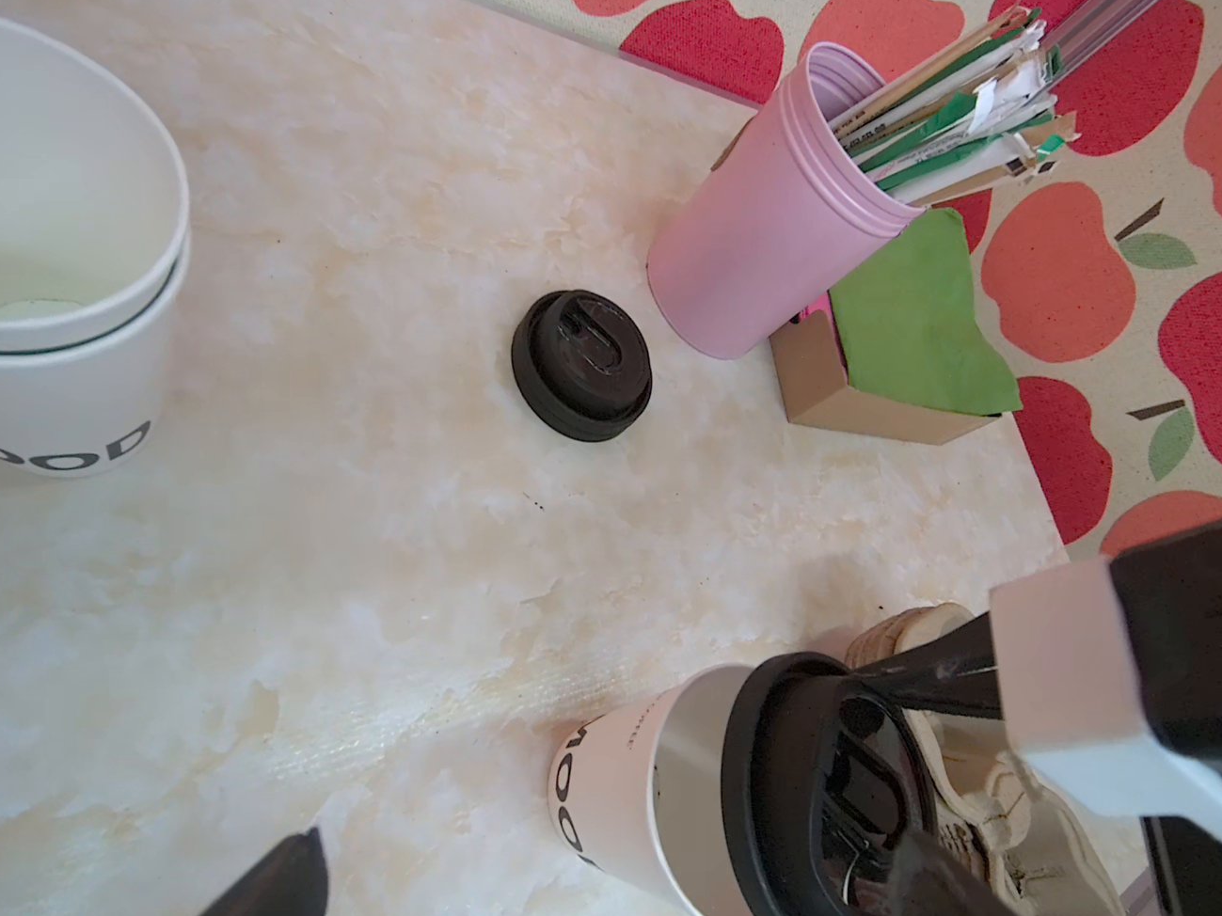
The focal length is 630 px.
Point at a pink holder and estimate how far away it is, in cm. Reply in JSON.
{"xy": [765, 251], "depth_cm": 38.2}
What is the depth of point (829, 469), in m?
0.50
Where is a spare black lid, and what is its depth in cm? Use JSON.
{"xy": [580, 363], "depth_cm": 36.1}
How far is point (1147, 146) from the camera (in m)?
0.64
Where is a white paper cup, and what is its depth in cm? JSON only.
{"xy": [621, 807], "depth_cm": 23.1}
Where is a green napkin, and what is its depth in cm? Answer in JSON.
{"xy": [921, 339], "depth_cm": 55.3}
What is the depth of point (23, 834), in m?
0.21
